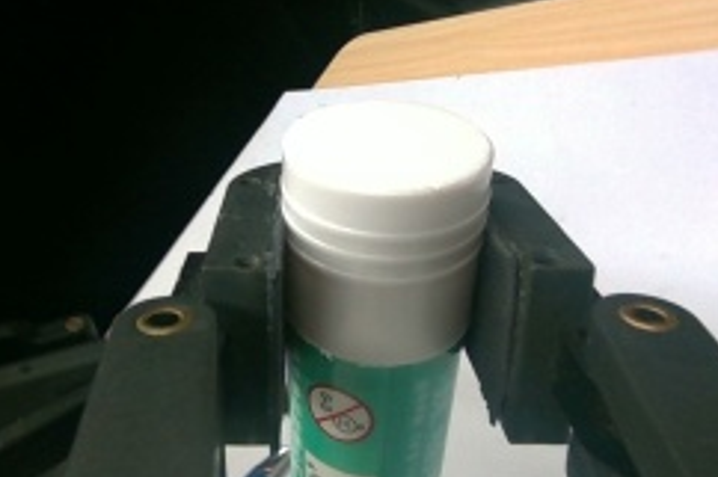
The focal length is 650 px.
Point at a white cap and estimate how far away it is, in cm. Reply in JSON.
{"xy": [390, 194], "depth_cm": 7.5}
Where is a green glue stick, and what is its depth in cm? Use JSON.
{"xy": [369, 448], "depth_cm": 9.1}
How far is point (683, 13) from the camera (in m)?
0.371
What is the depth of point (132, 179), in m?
1.198
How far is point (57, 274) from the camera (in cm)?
109.9
